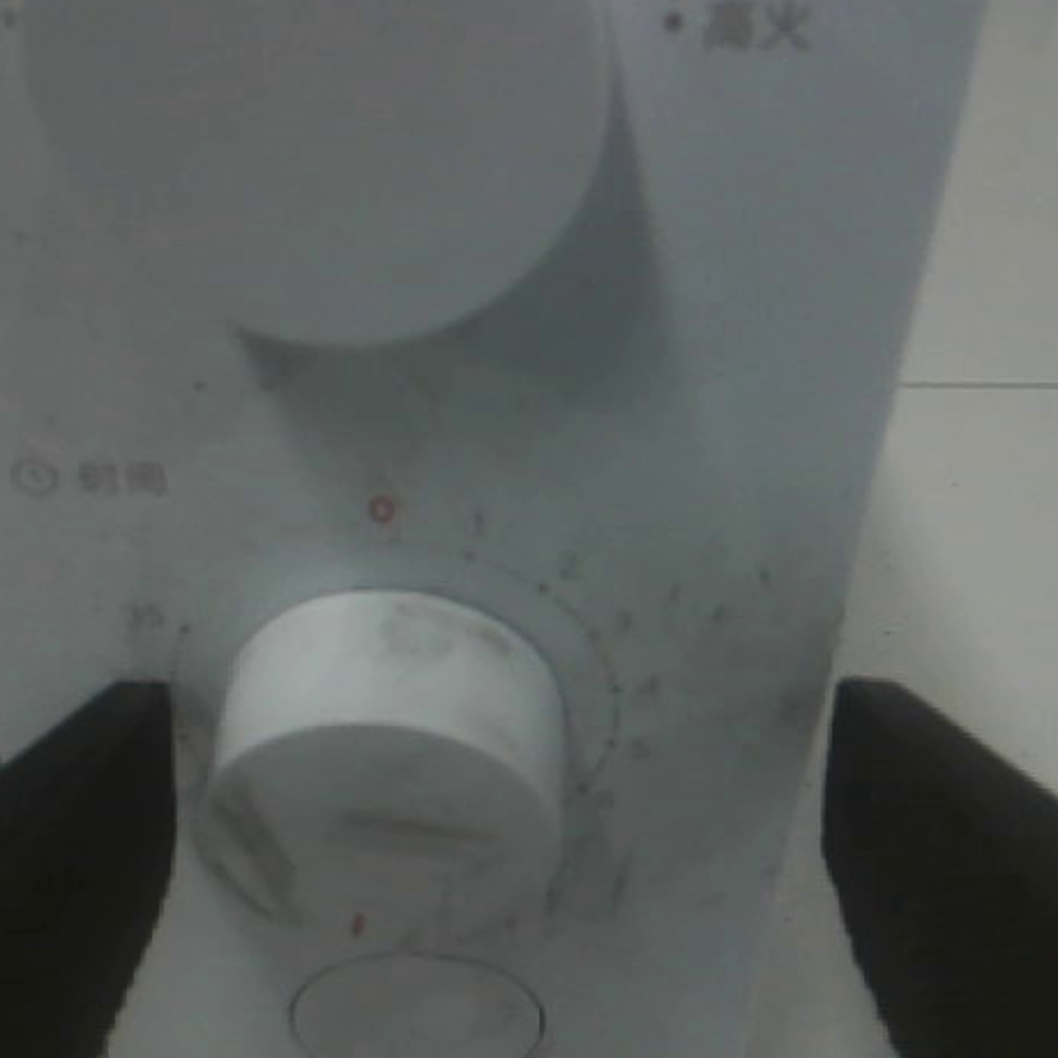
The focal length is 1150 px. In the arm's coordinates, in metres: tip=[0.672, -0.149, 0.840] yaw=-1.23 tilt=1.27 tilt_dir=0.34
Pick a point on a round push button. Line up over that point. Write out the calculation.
Round push button: pixel (422, 1019)
Where the gripper would land: (503, 757)
Offset right in the image ≈ -0.009 m
Offset up in the image ≈ 0.005 m, after correcting for the viewing angle (in raw pixels, the point is below the landing spot)
Image right, in the arm's axes = (cos(yaw), sin(yaw)) = (cos(-1.23), sin(-1.23)) = (0.334, -0.942)
Image up, in the arm's axes = (-sin(yaw), cos(yaw)) = (0.942, 0.334)
Move = offset right × image right + offset up × image up = -0.009 × (0.334, -0.942) + 0.005 × (0.942, 0.334) = (0.002, 0.010) m
New position = tip + move = (0.672, -0.149) + (0.002, 0.010) = (0.674, -0.139) m
Length of the move = √(0.002² + 0.010²) = 0.010 m
Lined up before the move (within 0.02 m)? 0.010 < 0.02, so yes
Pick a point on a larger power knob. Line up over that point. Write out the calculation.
Larger power knob: pixel (321, 139)
Where the gripper would land: (503, 757)
Offset right in the image ≈ -0.014 m
Offset up in the image ≈ -0.001 m
Image right, in the arm's axes = (cos(yaw), sin(yaw)) = (cos(-1.23), sin(-1.23)) = (0.334, -0.942)
Image up, in the arm's axes = (-sin(yaw), cos(yaw)) = (0.942, 0.334)
Move = offset right × image right + offset up × image up = -0.014 × (0.334, -0.942) + (-0.001) × (0.942, 0.334) = (-0.006, 0.013) m
New position = tip + move = (0.672, -0.149) + (-0.006, 0.013) = (0.666, -0.136) m
Length of the move = √((-0.006)² + 0.013²) = 0.014 m
Lined up before the move (within 0.02 m)? 0.014 < 0.02, so yes
